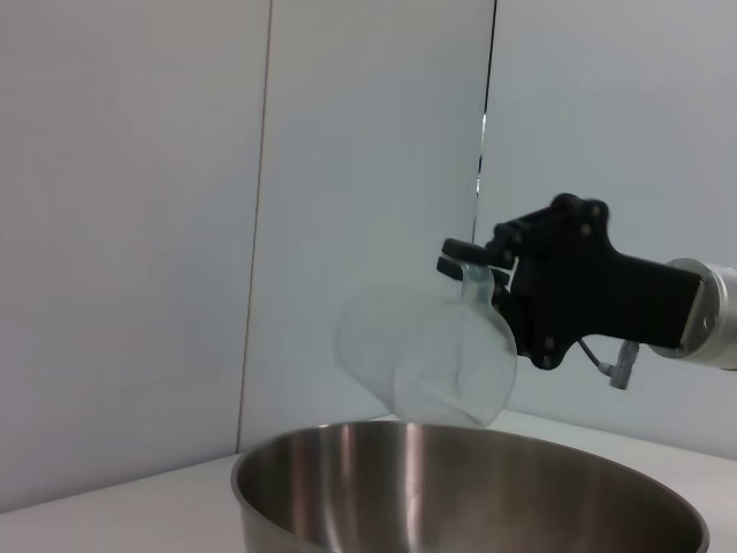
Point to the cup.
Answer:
(420,350)

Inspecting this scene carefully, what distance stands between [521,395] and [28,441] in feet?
2.014

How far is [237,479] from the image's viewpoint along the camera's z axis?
1.036ft

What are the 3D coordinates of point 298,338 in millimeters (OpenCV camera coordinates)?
(-62, 59, 705)

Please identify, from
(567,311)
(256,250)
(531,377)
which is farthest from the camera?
(531,377)

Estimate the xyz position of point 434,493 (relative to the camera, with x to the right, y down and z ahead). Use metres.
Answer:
(0.045, 0.130, 0.428)

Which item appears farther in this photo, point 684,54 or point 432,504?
point 684,54

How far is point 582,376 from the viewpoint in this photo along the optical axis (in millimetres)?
873

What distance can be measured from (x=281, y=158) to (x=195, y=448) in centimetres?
27.4

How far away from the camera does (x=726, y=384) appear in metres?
0.780

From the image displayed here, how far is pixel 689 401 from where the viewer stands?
0.802 m

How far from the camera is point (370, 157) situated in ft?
2.506

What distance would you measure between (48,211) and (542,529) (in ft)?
1.251

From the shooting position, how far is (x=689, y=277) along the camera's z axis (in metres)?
0.405

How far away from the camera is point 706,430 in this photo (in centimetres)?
79.2

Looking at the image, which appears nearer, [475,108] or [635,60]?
[635,60]

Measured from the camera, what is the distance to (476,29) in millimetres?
906

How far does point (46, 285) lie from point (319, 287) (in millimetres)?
287
